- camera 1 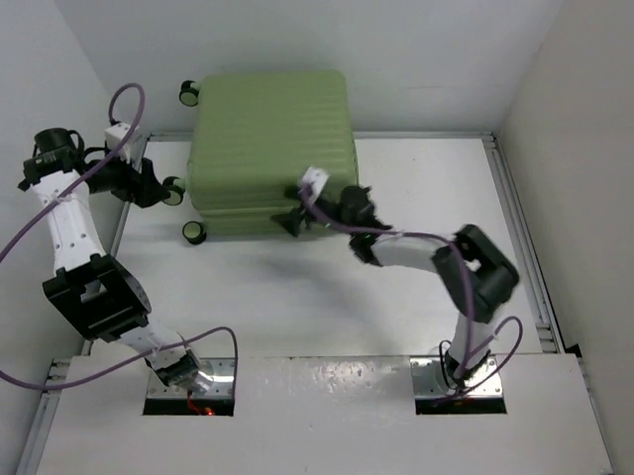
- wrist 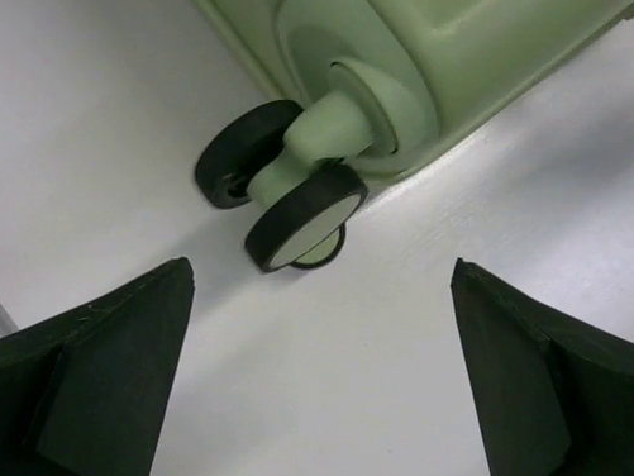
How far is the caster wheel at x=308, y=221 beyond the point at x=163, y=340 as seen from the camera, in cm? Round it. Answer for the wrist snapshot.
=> 5
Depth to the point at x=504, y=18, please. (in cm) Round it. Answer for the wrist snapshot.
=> 17
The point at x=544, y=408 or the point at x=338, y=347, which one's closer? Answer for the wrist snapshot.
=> point at x=544, y=408
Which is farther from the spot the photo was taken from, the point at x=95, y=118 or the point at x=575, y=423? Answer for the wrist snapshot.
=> point at x=95, y=118
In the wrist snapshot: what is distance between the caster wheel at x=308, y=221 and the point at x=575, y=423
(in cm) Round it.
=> 12
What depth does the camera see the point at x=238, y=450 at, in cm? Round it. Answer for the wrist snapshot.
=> 39
